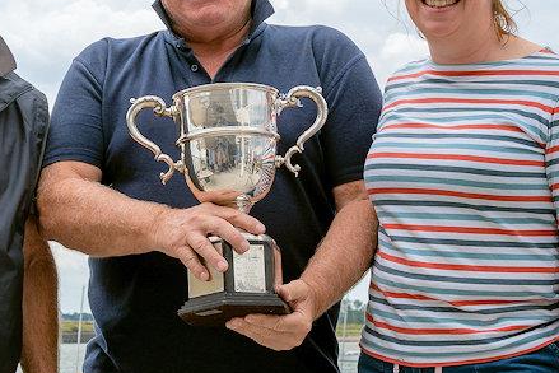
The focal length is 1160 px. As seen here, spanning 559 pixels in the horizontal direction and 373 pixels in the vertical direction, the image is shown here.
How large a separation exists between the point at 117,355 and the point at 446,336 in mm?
788

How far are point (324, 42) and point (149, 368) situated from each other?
0.87 metres

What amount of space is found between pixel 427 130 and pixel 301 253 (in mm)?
463

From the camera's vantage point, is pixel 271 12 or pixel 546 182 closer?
pixel 546 182

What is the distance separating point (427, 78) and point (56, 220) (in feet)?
2.82

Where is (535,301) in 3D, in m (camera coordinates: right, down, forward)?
(0.48, 0.22, 2.22)

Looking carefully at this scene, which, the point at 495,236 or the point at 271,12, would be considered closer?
the point at 495,236

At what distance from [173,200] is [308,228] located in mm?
312

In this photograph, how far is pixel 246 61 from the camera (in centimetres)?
274

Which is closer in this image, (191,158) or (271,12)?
(191,158)

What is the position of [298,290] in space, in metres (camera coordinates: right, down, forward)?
(0.04, 0.21, 2.32)

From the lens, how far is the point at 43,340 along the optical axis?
272 centimetres

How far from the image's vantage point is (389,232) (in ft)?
7.80

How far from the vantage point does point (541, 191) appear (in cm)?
222

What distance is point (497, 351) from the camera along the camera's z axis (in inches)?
86.8

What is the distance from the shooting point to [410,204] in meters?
2.34

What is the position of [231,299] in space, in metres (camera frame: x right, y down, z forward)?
(-0.09, 0.21, 2.21)

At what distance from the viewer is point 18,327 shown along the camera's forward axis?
255 centimetres

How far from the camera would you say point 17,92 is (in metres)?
2.64

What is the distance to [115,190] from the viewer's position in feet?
8.62

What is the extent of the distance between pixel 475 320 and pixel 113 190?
2.80 feet
